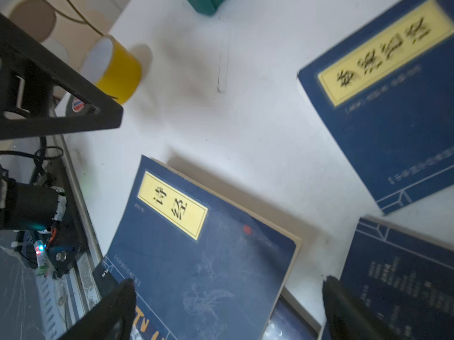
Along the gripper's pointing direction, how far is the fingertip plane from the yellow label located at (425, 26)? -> 5.3 in
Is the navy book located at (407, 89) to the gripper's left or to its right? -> right
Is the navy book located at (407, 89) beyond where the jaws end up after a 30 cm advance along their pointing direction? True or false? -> false
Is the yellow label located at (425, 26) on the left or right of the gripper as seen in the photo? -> right
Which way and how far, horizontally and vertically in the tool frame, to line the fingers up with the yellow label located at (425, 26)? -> right: 6.3 in / up: 4.6 in
